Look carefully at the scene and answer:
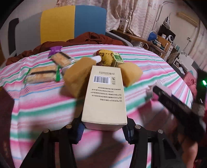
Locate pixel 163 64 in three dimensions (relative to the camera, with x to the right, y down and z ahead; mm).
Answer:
(431, -184, 417)

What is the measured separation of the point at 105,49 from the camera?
34.1 cm

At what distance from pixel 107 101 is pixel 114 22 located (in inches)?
49.71

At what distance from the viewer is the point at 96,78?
115 mm

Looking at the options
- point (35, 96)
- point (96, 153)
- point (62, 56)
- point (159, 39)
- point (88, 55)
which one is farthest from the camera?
point (159, 39)

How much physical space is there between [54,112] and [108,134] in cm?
10.4

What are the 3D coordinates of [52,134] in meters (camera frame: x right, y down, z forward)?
(-0.055, 0.048, 0.065)

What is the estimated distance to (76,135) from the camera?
0.225 feet

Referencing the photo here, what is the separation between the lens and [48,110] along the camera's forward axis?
121 millimetres

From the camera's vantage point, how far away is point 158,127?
131mm

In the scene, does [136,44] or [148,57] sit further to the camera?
[136,44]

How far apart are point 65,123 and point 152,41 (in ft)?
6.368

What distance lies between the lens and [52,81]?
0.166 metres

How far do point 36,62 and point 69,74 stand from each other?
0.745 ft

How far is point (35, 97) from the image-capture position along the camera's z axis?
0.128 meters

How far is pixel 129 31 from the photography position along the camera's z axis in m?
0.892

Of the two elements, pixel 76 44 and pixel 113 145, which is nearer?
pixel 113 145
